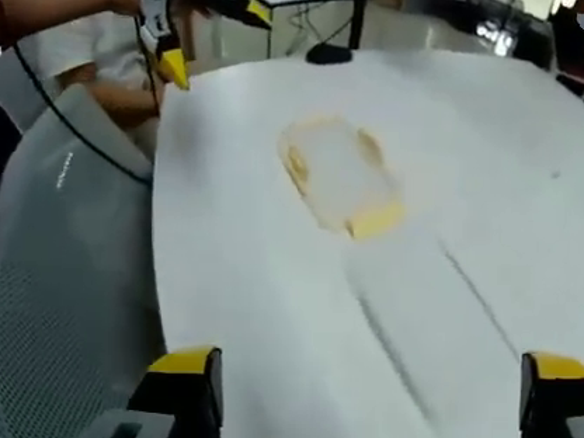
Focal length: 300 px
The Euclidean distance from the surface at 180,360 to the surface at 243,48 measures 218.2 cm.
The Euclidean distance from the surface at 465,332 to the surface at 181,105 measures 53.5 cm.
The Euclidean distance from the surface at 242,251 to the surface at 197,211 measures 8.1 cm.
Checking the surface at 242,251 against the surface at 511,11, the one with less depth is the surface at 242,251.
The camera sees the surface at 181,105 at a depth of 48.1 cm.
